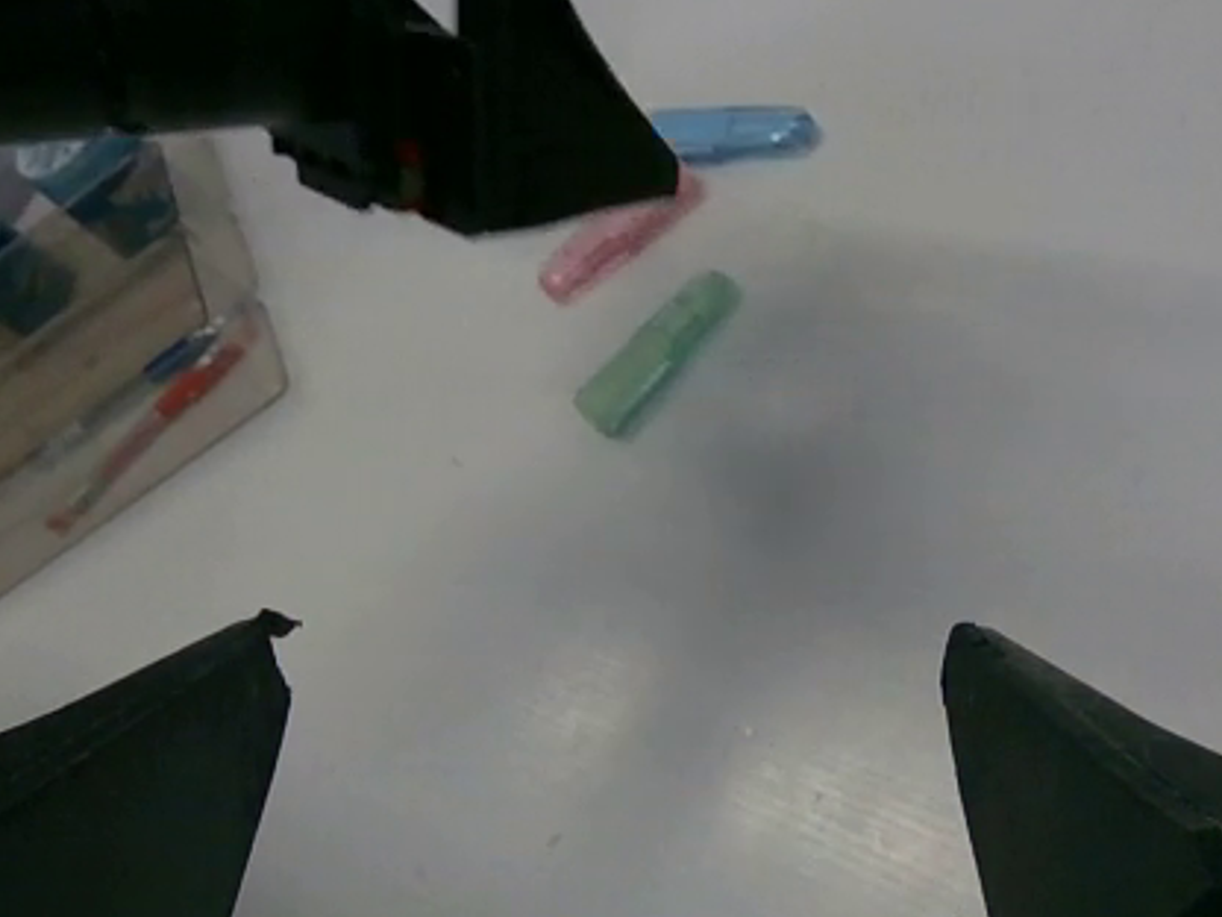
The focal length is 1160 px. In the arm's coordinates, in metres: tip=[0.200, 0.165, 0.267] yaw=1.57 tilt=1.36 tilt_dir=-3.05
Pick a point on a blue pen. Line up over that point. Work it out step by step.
Blue pen: at (703, 133)
Going straight down, the gripper lands at: (973, 909)
Gap right in the image: about -0.075 m
Gap up in the image: about 0.335 m
Image right, in the arm's axes = (cos(yaw), sin(yaw)) = (cos(1.57), sin(1.57)) = (0.001, 1.000)
Image up, in the arm's axes = (-sin(yaw), cos(yaw)) = (-1.000, 0.001)
Move = gap right * image right + gap up * image up = -0.075 * (0.001, 1.000) + 0.335 * (-1.000, 0.001) = (-0.335, -0.075) m
New position = tip + move = (0.200, 0.165) + (-0.335, -0.075) = (-0.135, 0.090) m
Distance to move = sqrt((-0.335)^2 + (-0.075)^2) = 0.343 m
Lined up to begin with (within 0.02 m)? 0.343 >= 0.02, so no
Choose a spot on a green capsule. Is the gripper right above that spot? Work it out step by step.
Green capsule: at (665, 345)
Going straight down, the gripper lands at: (973, 909)
Gap right in the image: about -0.096 m
Gap up in the image: about 0.228 m
Image right, in the arm's axes = (cos(yaw), sin(yaw)) = (cos(1.57), sin(1.57)) = (0.001, 1.000)
Image up, in the arm's axes = (-sin(yaw), cos(yaw)) = (-1.000, 0.001)
Move = gap right * image right + gap up * image up = -0.096 * (0.001, 1.000) + 0.228 * (-1.000, 0.001) = (-0.228, -0.096) m
New position = tip + move = (0.200, 0.165) + (-0.228, -0.096) = (-0.028, 0.069) m
Distance to move = sqrt((-0.228)^2 + (-0.096)^2) = 0.247 m
Lined up (within 0.02 m)? 0.247 >= 0.02, so no
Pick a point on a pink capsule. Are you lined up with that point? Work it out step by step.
Pink capsule: at (606, 251)
Going straight down, the gripper lands at: (973, 909)
Gap right in the image: about -0.125 m
Gap up in the image: about 0.288 m
Image right, in the arm's axes = (cos(yaw), sin(yaw)) = (cos(1.57), sin(1.57)) = (0.001, 1.000)
Image up, in the arm's axes = (-sin(yaw), cos(yaw)) = (-1.000, 0.001)
Move = gap right * image right + gap up * image up = -0.125 * (0.001, 1.000) + 0.288 * (-1.000, 0.001) = (-0.288, -0.125) m
New position = tip + move = (0.200, 0.165) + (-0.288, -0.125) = (-0.088, 0.040) m
Distance to move = sqrt((-0.288)^2 + (-0.125)^2) = 0.314 m
Lined up (within 0.02 m)? 0.314 >= 0.02, so no
